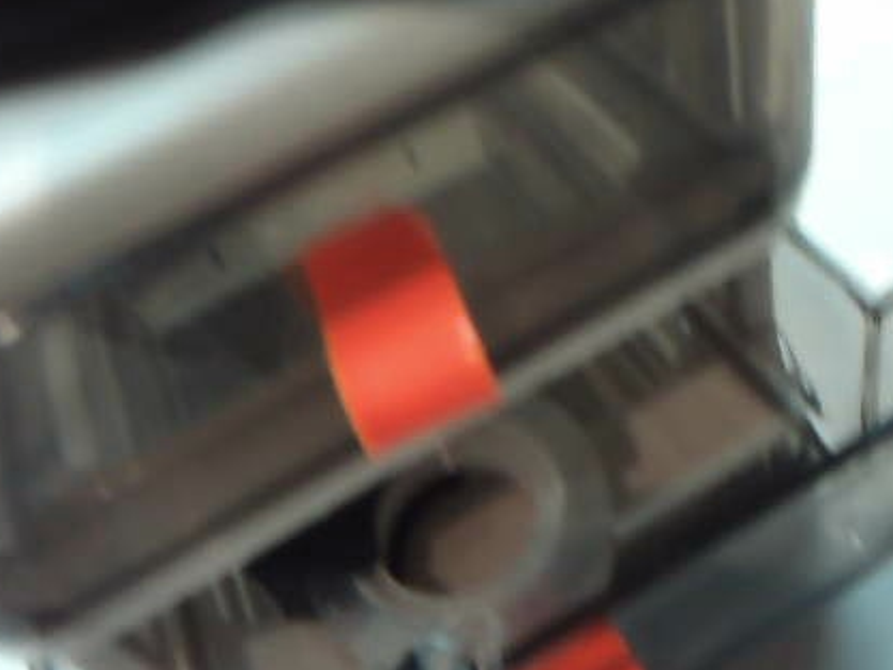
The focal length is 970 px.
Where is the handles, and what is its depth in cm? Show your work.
Location: (395, 326)
Edges: (349, 227), (436, 427)
Apparent span = sqrt((436 - 349)^2 + (427 - 227)^2) = 218 px
Actual span: about 2.5 cm
Depth = focal length * actual span / apparent span = 970 * 2.5 / 218 = 11.1 cm
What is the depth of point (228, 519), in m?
0.124
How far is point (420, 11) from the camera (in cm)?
9.3
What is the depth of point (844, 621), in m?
0.200
